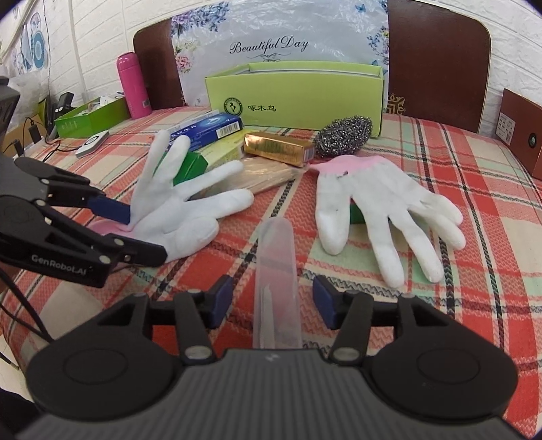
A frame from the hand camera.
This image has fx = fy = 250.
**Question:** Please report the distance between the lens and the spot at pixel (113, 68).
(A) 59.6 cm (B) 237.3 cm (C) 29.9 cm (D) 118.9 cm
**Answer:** (A)

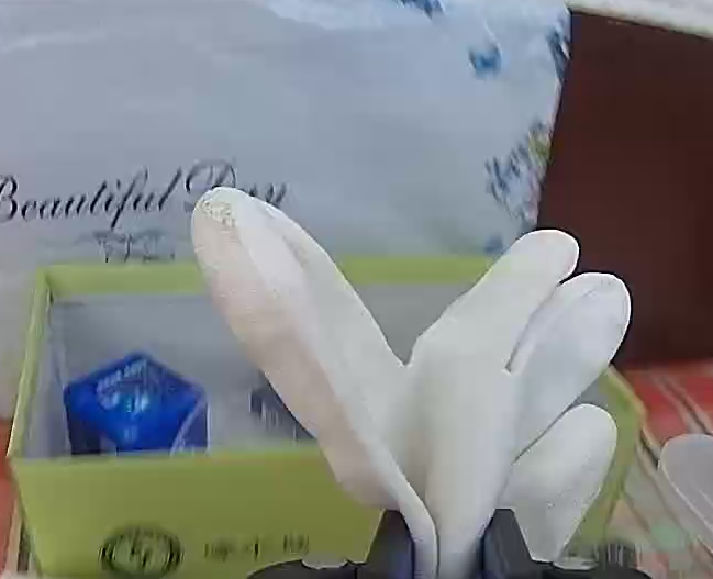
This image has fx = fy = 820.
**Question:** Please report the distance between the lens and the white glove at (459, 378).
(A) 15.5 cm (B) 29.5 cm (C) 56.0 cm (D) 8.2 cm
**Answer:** (A)

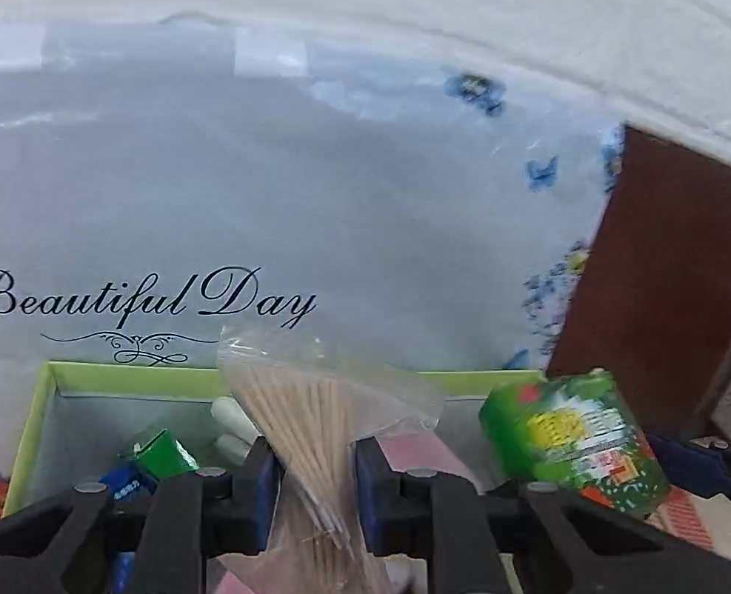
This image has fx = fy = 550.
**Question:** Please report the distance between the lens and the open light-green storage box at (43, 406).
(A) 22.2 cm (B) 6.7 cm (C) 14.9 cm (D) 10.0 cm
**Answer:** (A)

